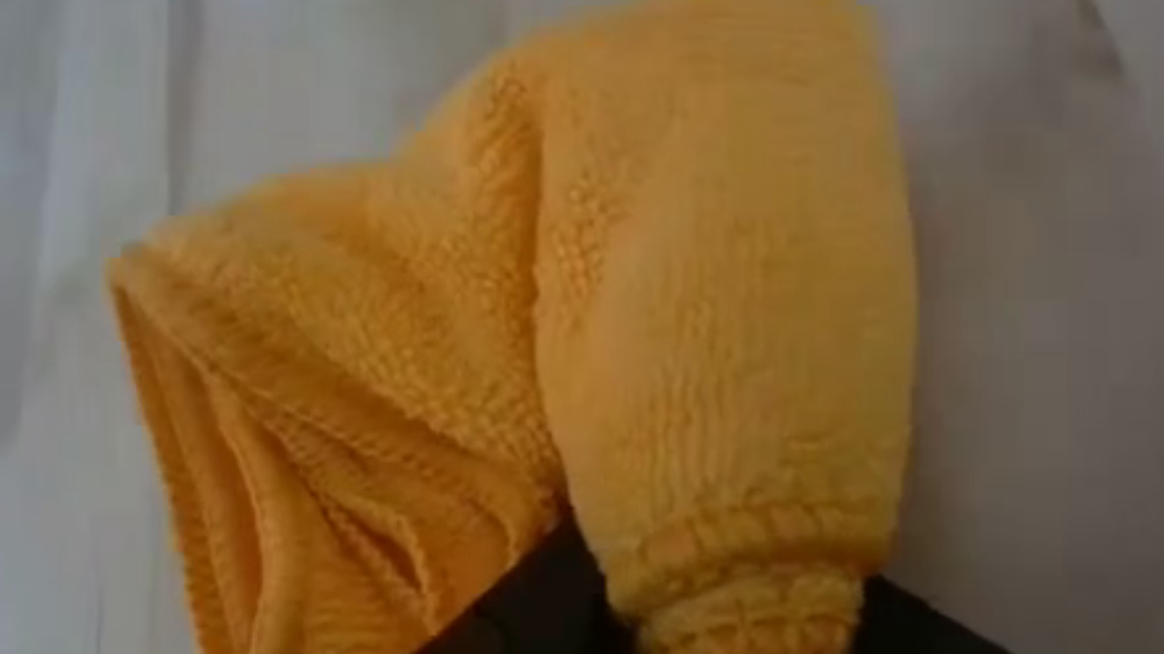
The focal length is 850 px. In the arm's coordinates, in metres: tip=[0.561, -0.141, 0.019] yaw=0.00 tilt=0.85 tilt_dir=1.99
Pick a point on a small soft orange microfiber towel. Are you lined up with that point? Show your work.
Small soft orange microfiber towel: pixel (658, 316)
Where the gripper would land if lowered vertically: (689, 550)
Gap right in the image ≈ 0.010 m, ignoring height (the point only appears left of the landing spot because of the viewpoint)
Gap up in the image ≈ 0.015 m
Image right, in the arm's axes = (cos(yaw), sin(yaw)) = (cos(0.00), sin(0.00)) = (1.000, 0.000)
Image up, in the arm's axes = (-sin(yaw), cos(yaw)) = (0.000, 1.000)
Move = gap right × image right + gap up × image up = 0.010 × (1.000, 0.000) + 0.015 × (0.000, 1.000) = (0.010, 0.015) m
Goal = tip + move = (0.561, -0.141) + (0.010, 0.015) = (0.571, -0.126) m
Length of the move = √(0.010² + 0.015²) = 0.018 m
Lined up (within 0.02 m)? 0.018 < 0.02, so yes
